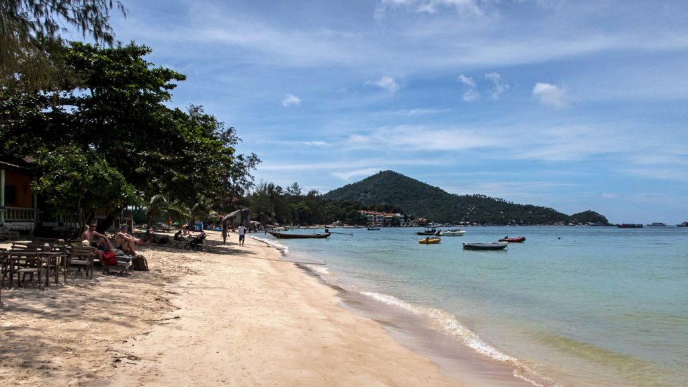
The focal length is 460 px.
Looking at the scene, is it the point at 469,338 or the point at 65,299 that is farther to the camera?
the point at 469,338

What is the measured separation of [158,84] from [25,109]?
538cm

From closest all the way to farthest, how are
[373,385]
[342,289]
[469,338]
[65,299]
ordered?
[373,385]
[65,299]
[469,338]
[342,289]

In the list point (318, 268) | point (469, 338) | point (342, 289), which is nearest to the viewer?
point (469, 338)

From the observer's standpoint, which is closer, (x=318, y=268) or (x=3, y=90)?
(x=3, y=90)

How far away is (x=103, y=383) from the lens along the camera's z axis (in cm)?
423

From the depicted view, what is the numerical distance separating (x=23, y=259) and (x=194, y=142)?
15.6 m

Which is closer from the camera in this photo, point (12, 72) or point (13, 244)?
point (12, 72)

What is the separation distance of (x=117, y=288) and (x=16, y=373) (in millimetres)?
4761

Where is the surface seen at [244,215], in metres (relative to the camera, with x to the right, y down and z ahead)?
(-12.48, 2.75, 57.47)

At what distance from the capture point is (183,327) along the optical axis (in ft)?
21.6

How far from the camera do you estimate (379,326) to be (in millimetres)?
9289

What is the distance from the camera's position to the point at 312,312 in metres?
9.62

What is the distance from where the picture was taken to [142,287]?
9336 millimetres

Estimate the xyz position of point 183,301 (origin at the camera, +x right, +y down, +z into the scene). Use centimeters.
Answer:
(-299, 201, 849)

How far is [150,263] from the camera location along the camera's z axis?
13.6 m

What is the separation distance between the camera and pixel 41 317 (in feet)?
19.6

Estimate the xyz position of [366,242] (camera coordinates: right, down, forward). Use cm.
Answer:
(289, 625, 5859)

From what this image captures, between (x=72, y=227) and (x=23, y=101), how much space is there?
5.78 m

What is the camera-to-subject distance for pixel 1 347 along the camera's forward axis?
15.4ft

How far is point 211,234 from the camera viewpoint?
45.2m

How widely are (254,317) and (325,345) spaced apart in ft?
5.84

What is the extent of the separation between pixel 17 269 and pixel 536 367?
864 cm
